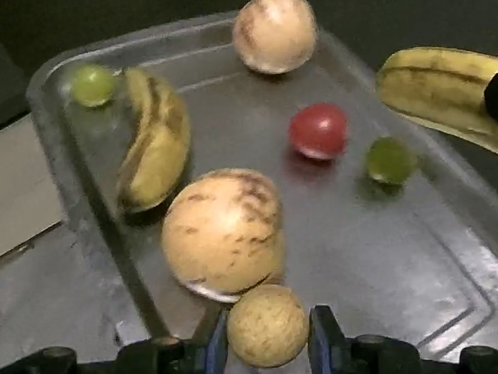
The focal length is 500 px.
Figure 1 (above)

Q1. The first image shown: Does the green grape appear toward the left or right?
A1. right

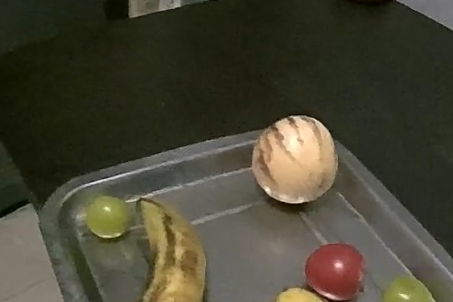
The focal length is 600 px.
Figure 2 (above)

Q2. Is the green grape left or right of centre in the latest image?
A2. left

